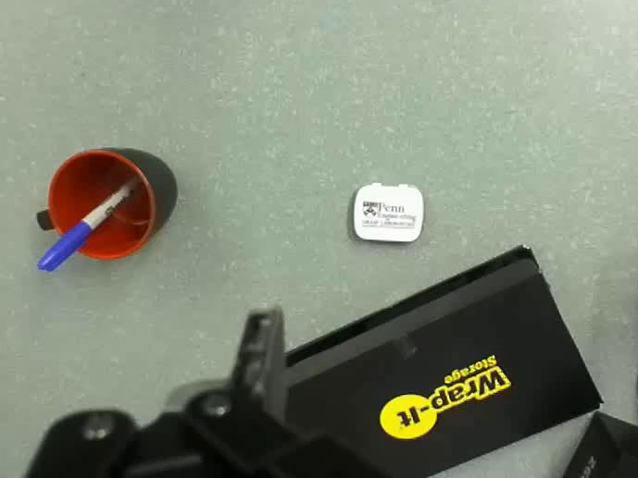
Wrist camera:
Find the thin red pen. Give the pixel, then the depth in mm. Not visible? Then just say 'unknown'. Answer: unknown
Compute the depth of the spot at pixel [467, 469] in camera coordinates. Give it in mm. Reply in plain English. Answer: The z-distance from the camera to the spot at pixel [467, 469] is 643 millimeters.
How far back from the lens is the mug (mm)? Reply in plain English. Not visible? Then just say 'unknown'. Answer: The mug has a depth from the camera of 559 millimeters.
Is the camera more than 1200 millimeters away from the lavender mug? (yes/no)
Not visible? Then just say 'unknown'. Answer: unknown
Give the pixel coordinates of a blue pen. Not visible? Then just say 'unknown'. Answer: [93, 223]
